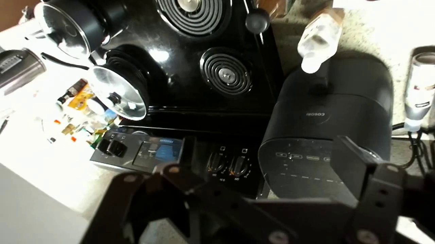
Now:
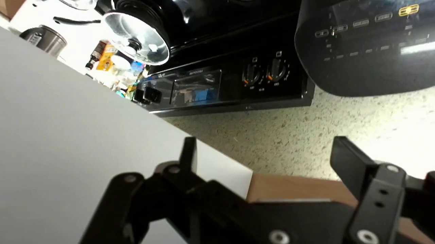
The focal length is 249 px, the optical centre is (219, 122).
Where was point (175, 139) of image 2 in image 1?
out of view
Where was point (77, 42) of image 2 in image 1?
[57, 75]
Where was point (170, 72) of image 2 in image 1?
[143, 130]
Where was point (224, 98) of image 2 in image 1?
hidden
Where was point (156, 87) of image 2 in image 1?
[123, 142]
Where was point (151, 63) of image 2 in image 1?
[125, 116]
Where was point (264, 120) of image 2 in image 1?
hidden
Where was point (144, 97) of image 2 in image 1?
[108, 149]
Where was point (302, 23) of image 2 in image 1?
[267, 142]
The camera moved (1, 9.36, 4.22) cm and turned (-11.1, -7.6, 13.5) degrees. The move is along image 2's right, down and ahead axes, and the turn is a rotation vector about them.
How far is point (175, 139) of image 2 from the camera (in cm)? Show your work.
In image 1: out of view, so can't triangulate
Depth ≈ 26.9 cm
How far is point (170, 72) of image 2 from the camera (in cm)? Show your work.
In image 1: (143, 130)
Lens distortion: small
With the camera's turn undone = (143, 130) rotated by (11.1, 7.6, -13.5) degrees = (176, 96)
Parallax in y = 96 - 72 = 24 px
Pixels from centre = 96 - 122 = -26 px
Depth = (focal length * move down - pixels from centre * move ahead) / parallax = (249 * 9.36 - (-26) * 4.22) / 24 = (2330.64 - (-109.72)) / 24 = 2440.36 / 24 = 101.7 cm
